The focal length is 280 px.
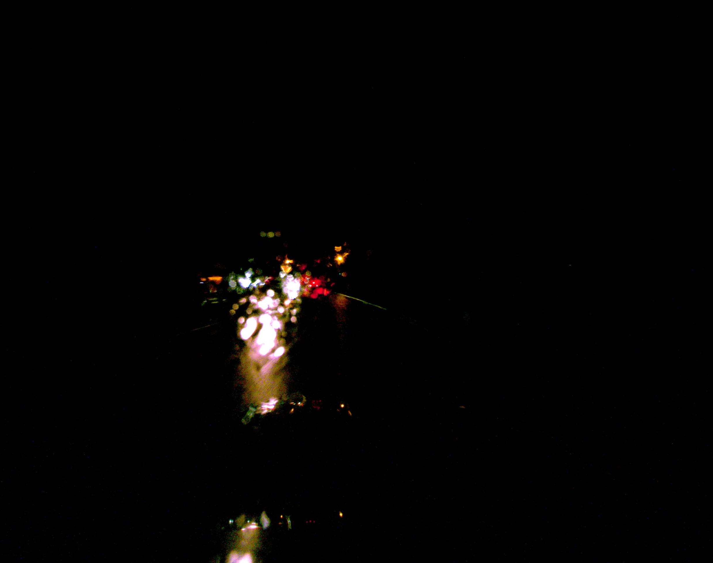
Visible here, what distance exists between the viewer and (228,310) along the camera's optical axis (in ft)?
87.1

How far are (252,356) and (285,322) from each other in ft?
33.6

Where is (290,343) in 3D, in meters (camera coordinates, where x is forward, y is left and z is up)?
(7.55, 1.77, -1.64)

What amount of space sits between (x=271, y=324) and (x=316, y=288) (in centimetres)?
5505

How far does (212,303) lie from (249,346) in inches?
852

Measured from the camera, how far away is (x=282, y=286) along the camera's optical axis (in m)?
16.5

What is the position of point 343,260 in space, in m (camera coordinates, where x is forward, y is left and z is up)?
(71.36, 3.22, 5.17)

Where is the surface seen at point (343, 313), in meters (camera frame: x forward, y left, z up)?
(15.76, 0.72, -1.78)

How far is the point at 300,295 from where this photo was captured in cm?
1675

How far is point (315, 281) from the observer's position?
71065 millimetres

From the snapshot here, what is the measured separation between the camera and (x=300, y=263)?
5612cm

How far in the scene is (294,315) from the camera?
650 inches

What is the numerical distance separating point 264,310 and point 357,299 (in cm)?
1484

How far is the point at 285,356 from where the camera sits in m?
6.37

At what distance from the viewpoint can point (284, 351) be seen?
6.66 m

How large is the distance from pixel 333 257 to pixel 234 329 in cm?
6140

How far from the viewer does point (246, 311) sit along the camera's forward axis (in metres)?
17.2

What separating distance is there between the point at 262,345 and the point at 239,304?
20887 mm
